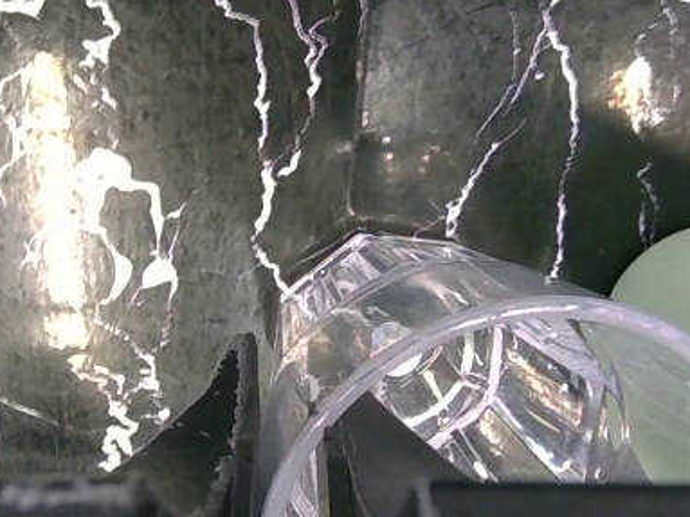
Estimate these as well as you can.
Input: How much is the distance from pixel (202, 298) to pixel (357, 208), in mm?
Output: approx. 49 mm
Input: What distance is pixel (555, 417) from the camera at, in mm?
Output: approx. 160 mm
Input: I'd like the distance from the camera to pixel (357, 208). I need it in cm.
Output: approx. 18.4 cm
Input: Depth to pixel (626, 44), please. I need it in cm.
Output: approx. 17.3 cm
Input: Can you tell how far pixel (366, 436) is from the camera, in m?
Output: approx. 0.091 m
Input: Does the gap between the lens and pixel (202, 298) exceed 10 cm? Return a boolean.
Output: true
